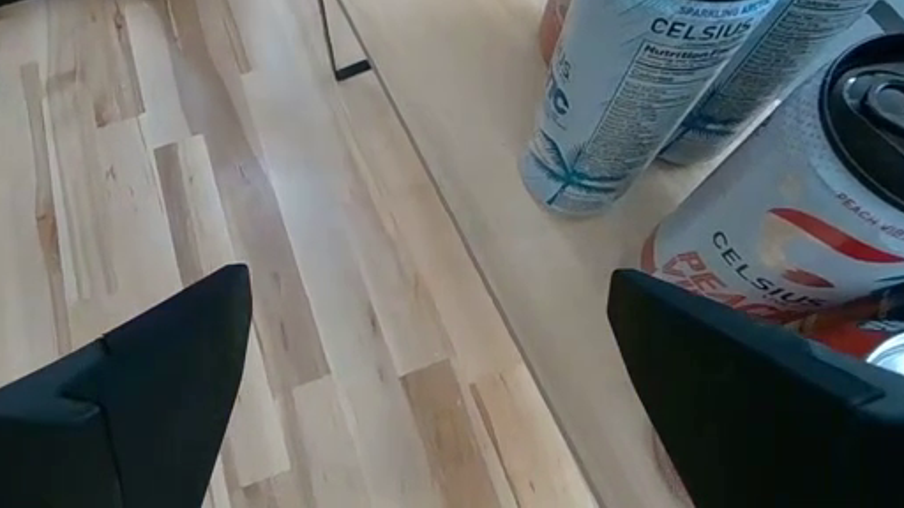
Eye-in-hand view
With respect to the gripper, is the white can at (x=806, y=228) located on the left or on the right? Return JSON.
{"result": "right"}

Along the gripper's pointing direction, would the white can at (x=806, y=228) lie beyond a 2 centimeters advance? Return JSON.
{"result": true}

